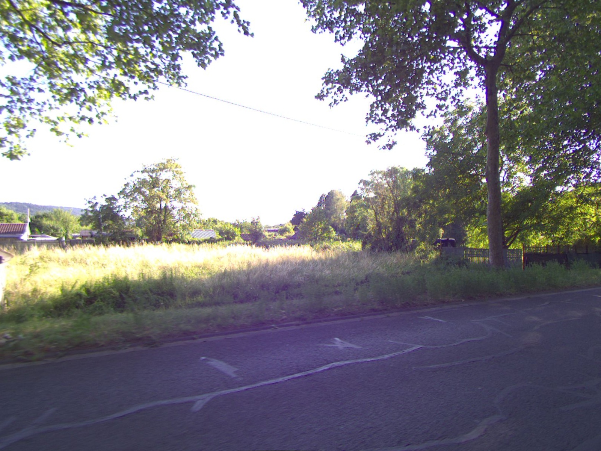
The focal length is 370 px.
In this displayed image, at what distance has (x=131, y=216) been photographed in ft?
135

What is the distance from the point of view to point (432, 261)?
25.2 metres

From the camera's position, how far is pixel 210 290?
44.9ft

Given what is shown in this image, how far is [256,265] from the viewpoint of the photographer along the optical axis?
716 inches

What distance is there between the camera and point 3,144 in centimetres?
749

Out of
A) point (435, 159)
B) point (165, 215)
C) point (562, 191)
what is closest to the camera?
point (562, 191)

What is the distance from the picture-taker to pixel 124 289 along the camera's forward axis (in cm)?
1234

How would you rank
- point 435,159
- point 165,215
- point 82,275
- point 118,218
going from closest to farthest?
point 82,275 < point 435,159 < point 118,218 < point 165,215

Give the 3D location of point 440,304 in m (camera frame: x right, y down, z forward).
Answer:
(2.77, 1.51, 7.51)

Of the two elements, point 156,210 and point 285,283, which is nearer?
point 285,283

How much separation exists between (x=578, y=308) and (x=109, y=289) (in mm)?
12591

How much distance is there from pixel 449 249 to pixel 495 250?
14.4 meters

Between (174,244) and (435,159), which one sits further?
(174,244)

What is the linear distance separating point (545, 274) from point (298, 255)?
15.3 metres

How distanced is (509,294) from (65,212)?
61.0m

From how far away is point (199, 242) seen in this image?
4561 cm

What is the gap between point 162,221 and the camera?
45.9 metres

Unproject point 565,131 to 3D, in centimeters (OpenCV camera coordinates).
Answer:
(1342, -458, 1959)

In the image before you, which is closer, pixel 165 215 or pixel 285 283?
pixel 285 283

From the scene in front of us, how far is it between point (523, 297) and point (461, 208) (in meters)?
19.4

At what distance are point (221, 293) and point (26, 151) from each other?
7.49m

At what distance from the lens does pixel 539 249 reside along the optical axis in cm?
2809

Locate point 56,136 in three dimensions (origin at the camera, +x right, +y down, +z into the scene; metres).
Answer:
(-5.67, -1.98, 8.33)
